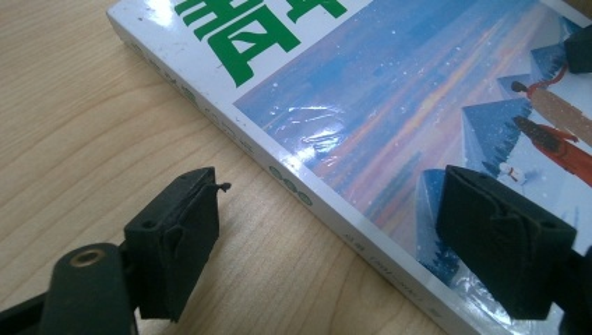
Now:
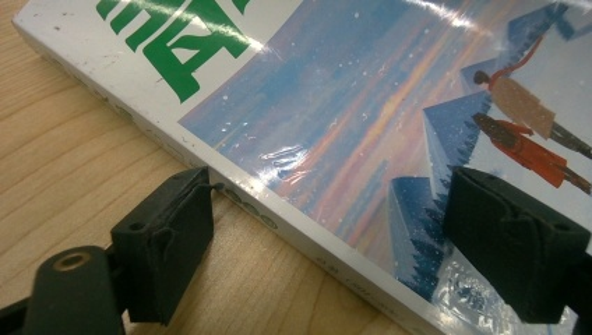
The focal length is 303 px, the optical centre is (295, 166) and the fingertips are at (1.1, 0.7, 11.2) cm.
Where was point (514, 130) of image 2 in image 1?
[557, 135]
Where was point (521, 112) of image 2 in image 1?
[564, 120]
